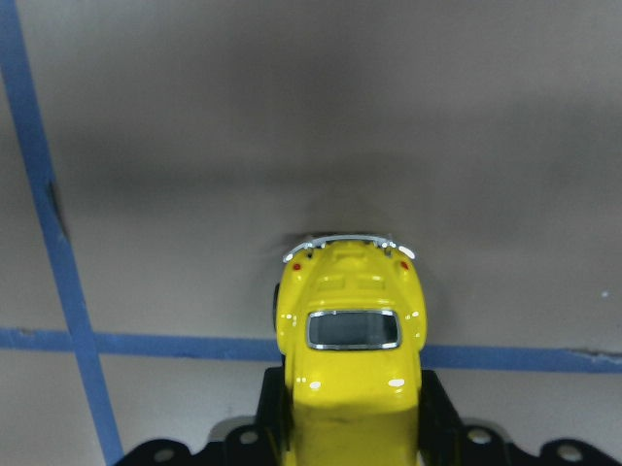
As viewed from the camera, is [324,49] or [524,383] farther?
[524,383]

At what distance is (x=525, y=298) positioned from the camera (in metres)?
0.152

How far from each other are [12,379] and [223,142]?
0.145m

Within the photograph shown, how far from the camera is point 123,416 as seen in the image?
0.637 ft

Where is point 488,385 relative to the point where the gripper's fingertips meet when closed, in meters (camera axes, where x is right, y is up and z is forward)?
(0.053, 0.001, 0.008)

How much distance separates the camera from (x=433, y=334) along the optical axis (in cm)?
16.1

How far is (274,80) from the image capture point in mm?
133

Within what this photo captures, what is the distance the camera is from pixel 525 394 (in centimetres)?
16.8

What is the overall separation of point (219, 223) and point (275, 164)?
0.096 ft

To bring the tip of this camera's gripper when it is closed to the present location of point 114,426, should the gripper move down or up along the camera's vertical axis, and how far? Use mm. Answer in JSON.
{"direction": "down", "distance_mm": 27}

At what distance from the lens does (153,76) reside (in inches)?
5.37

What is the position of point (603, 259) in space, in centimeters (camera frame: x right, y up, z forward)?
(9.3, -0.8, 14.4)

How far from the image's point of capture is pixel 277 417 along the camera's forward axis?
114 millimetres

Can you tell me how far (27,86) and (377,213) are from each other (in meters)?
0.118

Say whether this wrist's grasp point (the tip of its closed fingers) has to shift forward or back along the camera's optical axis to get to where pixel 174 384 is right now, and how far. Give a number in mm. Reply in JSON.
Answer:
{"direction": "forward", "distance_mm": 24}

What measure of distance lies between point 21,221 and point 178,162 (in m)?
0.066

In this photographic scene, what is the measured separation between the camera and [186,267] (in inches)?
6.37

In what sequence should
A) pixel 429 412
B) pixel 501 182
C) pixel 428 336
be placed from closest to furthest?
pixel 429 412 → pixel 501 182 → pixel 428 336

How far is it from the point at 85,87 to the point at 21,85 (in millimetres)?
21

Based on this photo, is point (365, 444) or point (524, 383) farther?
point (524, 383)

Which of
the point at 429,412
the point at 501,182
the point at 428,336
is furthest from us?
the point at 428,336

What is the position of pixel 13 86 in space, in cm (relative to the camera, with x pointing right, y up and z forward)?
(-9.5, 4.7, 14.2)

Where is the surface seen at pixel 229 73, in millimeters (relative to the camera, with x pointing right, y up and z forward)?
(-25, 48, 134)

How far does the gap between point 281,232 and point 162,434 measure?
0.369 feet

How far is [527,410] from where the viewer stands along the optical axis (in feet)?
0.560

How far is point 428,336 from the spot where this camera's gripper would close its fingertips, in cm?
3.6

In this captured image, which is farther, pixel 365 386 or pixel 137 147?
pixel 137 147
